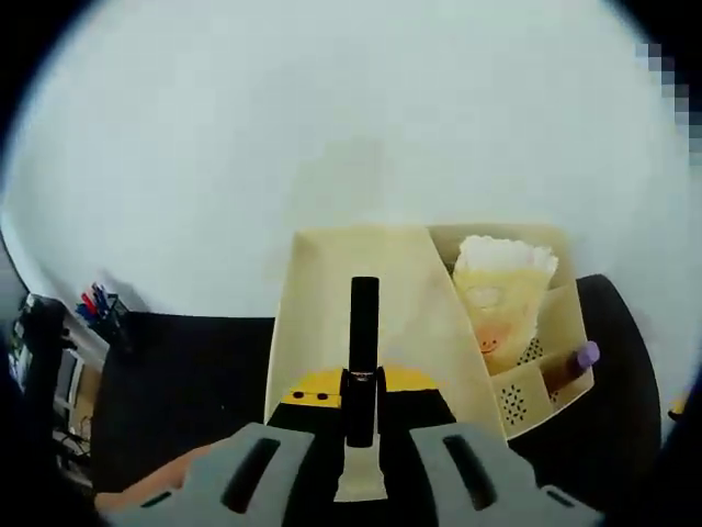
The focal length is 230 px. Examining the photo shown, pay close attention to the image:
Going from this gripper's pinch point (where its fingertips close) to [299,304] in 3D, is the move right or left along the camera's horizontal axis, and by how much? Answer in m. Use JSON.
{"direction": "left", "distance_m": 0.038}

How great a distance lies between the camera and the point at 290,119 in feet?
0.480

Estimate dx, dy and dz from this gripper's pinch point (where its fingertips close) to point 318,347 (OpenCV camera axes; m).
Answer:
(-0.021, 0.005, 0.020)

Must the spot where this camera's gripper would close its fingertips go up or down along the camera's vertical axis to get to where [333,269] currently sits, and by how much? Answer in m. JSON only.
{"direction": "up", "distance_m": 0.045}

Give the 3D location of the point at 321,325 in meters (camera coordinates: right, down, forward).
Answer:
(-0.023, 0.043, 0.156)

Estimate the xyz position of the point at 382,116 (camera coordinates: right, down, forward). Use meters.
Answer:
(0.021, -0.111, 0.152)

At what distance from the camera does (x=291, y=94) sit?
0.133 metres

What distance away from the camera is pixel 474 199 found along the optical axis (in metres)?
0.208

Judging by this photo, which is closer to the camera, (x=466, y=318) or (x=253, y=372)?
(x=466, y=318)

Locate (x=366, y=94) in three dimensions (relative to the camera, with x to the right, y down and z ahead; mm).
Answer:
(9, -123, 138)

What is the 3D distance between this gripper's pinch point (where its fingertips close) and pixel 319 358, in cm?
2.7

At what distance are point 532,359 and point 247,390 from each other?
0.389 m

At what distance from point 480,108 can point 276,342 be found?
24.0cm

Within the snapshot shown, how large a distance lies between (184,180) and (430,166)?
22.7cm

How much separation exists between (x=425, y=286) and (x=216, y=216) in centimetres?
20.3

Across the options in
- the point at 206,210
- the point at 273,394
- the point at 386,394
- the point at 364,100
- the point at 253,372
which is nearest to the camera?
the point at 386,394

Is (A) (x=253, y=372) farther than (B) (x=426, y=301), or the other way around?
(A) (x=253, y=372)

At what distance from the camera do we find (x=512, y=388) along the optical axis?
0.215 m

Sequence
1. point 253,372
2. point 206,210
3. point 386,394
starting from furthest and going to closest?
point 253,372 > point 206,210 > point 386,394

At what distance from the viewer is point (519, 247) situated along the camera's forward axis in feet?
0.540

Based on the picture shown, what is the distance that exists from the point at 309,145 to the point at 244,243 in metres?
0.126

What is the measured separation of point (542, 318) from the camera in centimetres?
22.9

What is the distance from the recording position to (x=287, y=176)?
0.592 ft

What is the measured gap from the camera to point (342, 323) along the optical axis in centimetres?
15.9

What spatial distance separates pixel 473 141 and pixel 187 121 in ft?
0.810

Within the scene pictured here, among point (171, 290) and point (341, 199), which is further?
point (171, 290)

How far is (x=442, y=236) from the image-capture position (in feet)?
0.758
